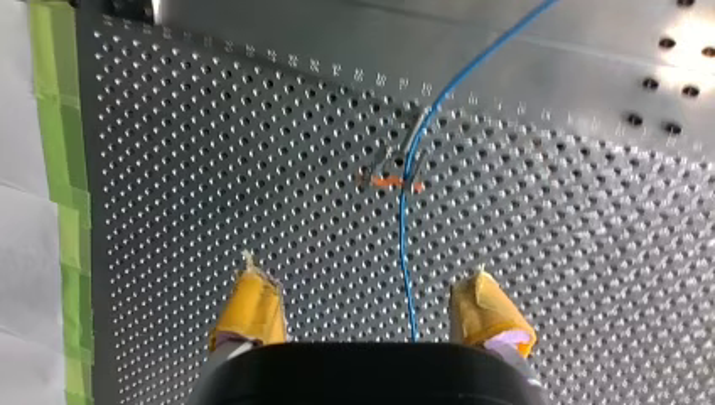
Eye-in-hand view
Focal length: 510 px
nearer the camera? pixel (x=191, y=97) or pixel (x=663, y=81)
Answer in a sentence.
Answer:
When pixel (x=191, y=97) and pixel (x=663, y=81) are compared by distance to the camera, the closer is pixel (x=663, y=81).
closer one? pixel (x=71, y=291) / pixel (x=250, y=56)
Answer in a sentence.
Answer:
Of pixel (x=71, y=291) and pixel (x=250, y=56), the lower depth value goes to pixel (x=250, y=56).
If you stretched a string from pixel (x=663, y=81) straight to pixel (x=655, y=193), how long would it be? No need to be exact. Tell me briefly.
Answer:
distance from pixel (x=663, y=81) to pixel (x=655, y=193) is roughly 9 cm
